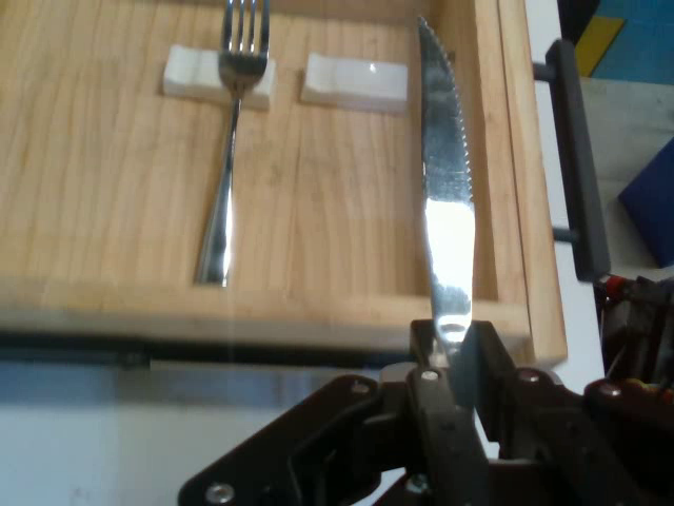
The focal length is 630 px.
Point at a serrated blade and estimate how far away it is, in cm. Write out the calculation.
Location: (448, 189)
Edge pixels: (425, 191), (471, 189)
Apparent size = sqrt((471 - 425)^2 + (191 - 189)^2) = 46 px
True size: about 1.3 cm
Distance = focal length * true size / apparent size = 630 * 1.3 / 46 = 17.8 cm
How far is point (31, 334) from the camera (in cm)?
31.3
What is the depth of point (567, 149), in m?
0.412
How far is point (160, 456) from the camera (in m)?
0.371
